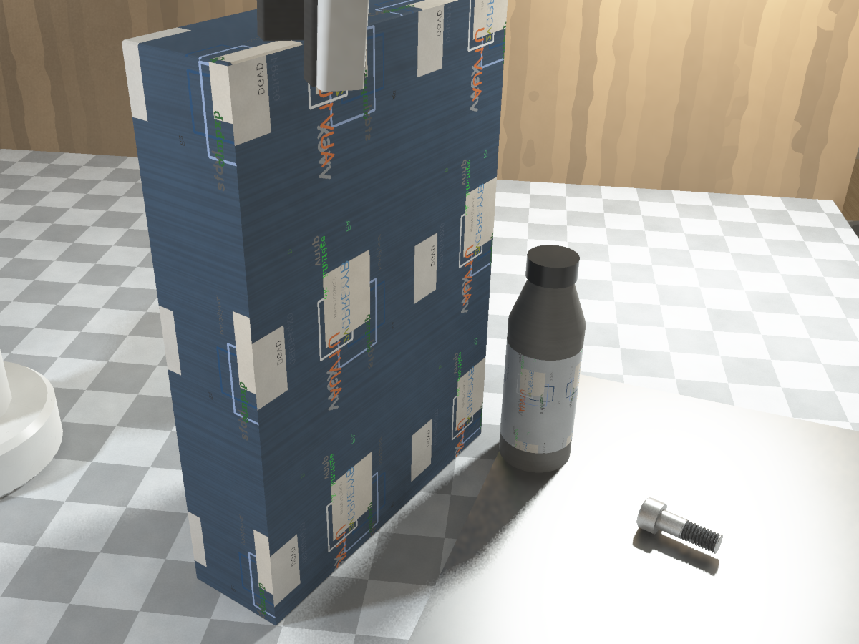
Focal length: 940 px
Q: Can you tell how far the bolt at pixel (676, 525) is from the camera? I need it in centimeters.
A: 52.4 centimeters
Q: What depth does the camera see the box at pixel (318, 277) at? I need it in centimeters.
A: 41.5 centimeters
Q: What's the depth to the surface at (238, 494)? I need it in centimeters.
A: 44.3 centimeters
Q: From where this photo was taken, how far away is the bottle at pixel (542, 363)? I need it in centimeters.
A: 54.2 centimeters
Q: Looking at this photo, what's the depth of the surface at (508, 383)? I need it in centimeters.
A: 56.5 centimeters
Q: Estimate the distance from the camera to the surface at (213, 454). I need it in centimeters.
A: 44.1 centimeters
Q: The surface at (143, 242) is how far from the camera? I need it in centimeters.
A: 86.0 centimeters
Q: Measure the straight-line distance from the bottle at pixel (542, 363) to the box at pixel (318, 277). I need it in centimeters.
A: 17.7 centimeters
